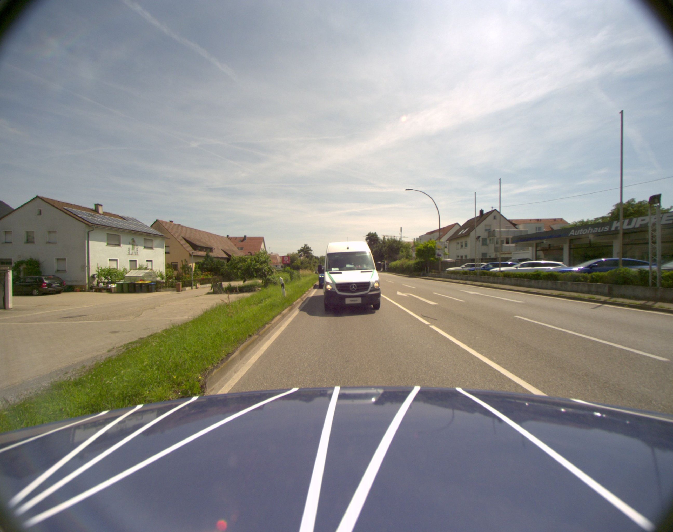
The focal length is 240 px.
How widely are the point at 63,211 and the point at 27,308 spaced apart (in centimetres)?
1314

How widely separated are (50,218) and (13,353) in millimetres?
26369

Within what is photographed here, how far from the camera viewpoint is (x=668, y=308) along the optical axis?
7.13 meters

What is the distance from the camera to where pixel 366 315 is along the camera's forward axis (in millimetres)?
7899

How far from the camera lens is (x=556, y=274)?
1337 centimetres

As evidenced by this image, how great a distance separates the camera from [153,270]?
30241 mm

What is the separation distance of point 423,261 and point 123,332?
29.1 m

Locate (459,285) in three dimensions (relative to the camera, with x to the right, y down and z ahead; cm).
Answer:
(899, 123, 1749)

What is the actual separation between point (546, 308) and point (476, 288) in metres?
6.49

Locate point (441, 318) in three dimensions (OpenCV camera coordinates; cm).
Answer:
(311, 150, 710)

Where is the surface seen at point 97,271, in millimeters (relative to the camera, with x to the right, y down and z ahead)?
(-24451, 253, 24019)

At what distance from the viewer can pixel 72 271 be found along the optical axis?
76.1ft

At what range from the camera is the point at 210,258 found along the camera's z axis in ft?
129

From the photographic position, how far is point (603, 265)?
13.4 metres

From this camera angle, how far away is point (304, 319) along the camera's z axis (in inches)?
301

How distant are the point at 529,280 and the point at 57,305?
29.9 m

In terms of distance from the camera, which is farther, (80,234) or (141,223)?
(141,223)

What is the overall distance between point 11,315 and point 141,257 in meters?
19.0

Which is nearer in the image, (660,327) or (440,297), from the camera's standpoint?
(660,327)

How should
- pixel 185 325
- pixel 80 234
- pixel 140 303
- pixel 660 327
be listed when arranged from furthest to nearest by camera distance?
pixel 80 234 → pixel 140 303 → pixel 185 325 → pixel 660 327

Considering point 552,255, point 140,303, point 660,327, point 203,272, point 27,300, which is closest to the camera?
point 660,327

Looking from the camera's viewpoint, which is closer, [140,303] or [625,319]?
[625,319]

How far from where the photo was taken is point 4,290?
1340 centimetres
